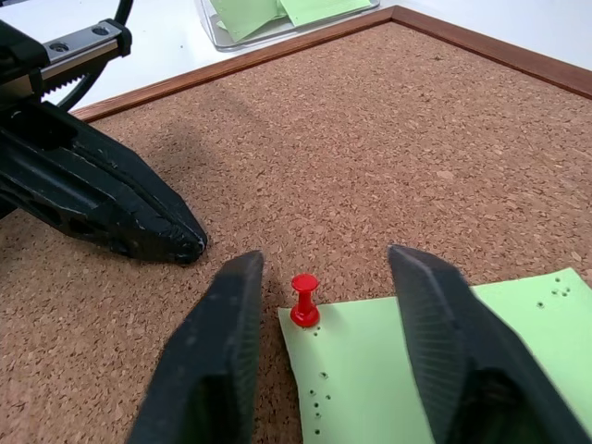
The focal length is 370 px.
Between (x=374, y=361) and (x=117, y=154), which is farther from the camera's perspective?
(x=117, y=154)

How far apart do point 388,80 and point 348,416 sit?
0.163 m

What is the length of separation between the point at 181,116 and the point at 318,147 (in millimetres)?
82

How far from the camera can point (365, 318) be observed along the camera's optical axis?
0.098 metres

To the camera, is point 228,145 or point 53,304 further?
point 228,145

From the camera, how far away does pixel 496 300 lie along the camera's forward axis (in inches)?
3.78

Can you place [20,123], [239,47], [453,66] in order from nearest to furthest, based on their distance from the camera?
[20,123] → [453,66] → [239,47]

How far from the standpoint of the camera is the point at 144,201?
0.113m

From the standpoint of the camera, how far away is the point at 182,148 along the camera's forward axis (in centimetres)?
16.9

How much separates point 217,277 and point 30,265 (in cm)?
9.1

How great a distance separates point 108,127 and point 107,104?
24 mm

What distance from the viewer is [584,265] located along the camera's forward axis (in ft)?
0.329

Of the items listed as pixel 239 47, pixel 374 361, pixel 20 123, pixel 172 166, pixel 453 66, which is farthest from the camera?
pixel 239 47

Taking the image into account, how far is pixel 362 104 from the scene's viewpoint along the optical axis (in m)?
0.174

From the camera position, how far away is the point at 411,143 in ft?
0.485

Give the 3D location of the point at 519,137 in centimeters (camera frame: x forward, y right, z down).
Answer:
(14.2, 9.0, -3.4)

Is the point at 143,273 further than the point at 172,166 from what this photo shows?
No

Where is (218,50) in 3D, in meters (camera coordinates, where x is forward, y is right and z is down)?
(0.279, -0.057, -0.134)

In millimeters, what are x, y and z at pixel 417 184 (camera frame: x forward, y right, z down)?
(131, 46, -14)

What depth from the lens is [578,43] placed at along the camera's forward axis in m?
0.210

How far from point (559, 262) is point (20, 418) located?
15.1 cm

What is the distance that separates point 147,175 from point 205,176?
3.6 centimetres

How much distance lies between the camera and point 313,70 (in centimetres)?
20.7
